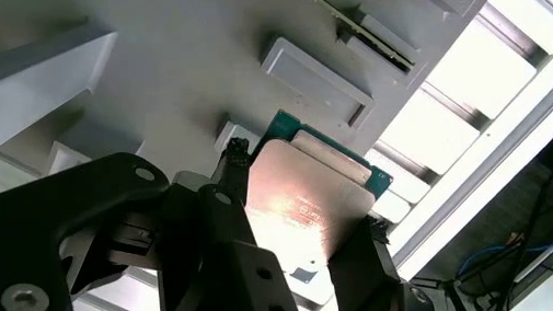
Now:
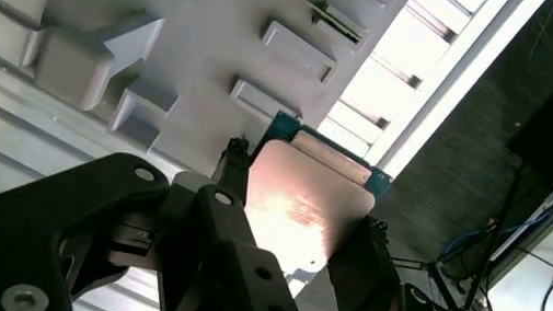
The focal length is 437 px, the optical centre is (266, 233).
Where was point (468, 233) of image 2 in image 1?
[487, 248]
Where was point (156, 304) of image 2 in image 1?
out of view
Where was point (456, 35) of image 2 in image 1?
[548, 56]
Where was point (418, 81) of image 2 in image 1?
[486, 121]
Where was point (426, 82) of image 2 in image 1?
[498, 123]
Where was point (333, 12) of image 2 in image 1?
[371, 25]
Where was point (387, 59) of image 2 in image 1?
[441, 89]
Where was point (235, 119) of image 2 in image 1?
hidden
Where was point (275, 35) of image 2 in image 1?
[281, 58]
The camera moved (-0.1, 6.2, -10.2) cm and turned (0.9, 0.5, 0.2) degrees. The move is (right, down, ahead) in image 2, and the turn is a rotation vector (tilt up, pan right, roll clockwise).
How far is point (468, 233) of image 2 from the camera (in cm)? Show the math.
Match in image 1: (487, 248)
Lens distortion: small
Without the rotation = (487, 248) rotated by (-0.9, -0.5, -0.2) degrees = (482, 254)
Shift in y = 254 - 233 = 21 px
Pixels from centre = 254 - 233 = 21 px
Depth = (focal length · move down - pixels from centre · move ahead) / shift = (437 · 6.2 - 21 · (-10.2)) / 21 = (2709.4 - (-214.2)) / 21 = 2923.6 / 21 = 139.2 cm
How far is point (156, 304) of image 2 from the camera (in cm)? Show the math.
Match in image 1: out of view, so can't triangulate
Depth by eye ≈ 46.6 cm
